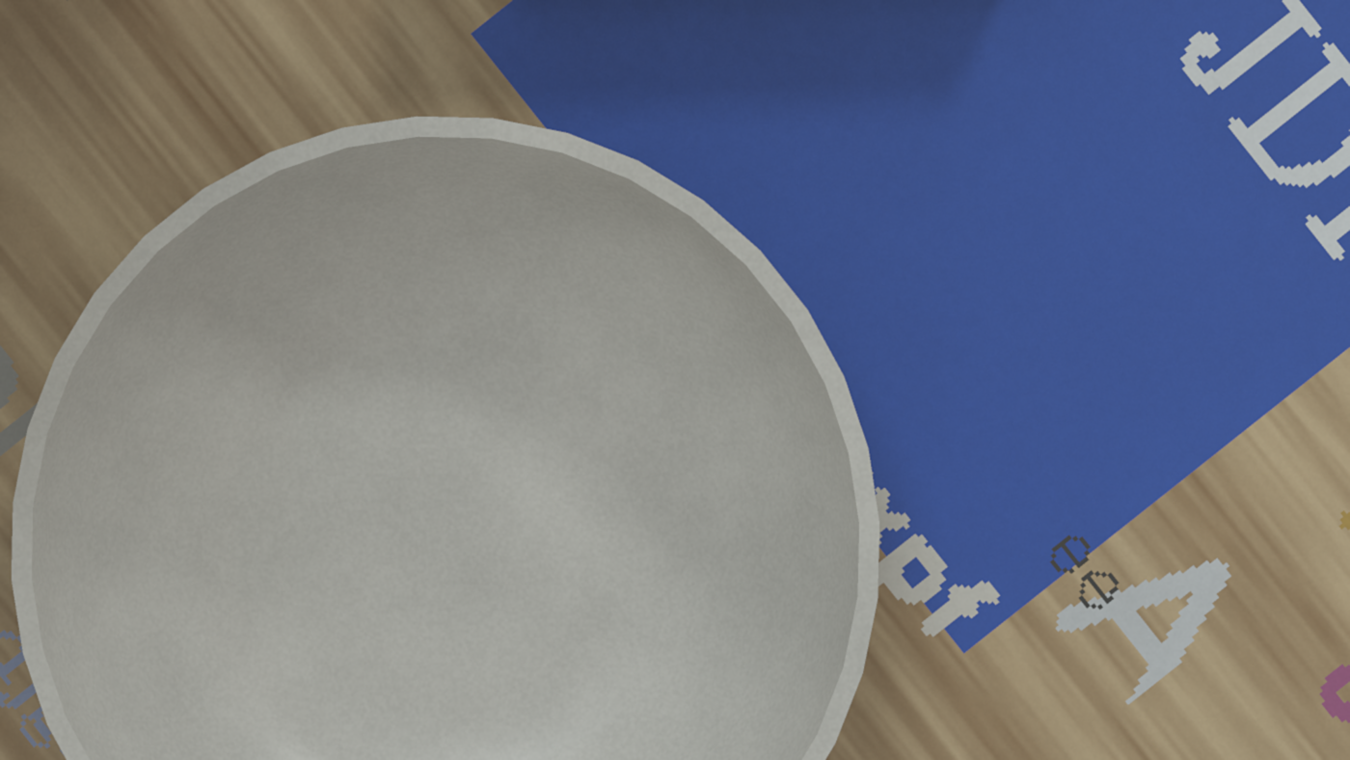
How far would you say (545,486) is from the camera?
2.804 feet

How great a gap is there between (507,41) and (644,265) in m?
0.043

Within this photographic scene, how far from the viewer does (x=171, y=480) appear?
0.849 meters

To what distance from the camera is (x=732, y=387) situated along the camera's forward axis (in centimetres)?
84.5

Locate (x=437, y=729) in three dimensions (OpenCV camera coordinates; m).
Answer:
(-0.037, 0.054, 0.856)

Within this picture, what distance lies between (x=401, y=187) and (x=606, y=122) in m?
0.038

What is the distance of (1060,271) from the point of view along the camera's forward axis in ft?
2.814

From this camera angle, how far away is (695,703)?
0.849 m

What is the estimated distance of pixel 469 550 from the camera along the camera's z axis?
0.855m

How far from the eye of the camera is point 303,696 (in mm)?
856

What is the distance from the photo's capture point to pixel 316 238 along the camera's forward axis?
843 millimetres

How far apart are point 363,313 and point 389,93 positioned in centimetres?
3.5

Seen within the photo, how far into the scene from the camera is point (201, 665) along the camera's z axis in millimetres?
851

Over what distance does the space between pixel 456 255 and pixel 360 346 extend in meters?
0.021

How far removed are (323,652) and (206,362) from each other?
49mm

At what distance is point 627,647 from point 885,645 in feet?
0.132

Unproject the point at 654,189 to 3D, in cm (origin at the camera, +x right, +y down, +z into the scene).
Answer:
(-0.3, -2.8, 82.2)

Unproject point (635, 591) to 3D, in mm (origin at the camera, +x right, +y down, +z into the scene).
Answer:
(-6, 33, 855)
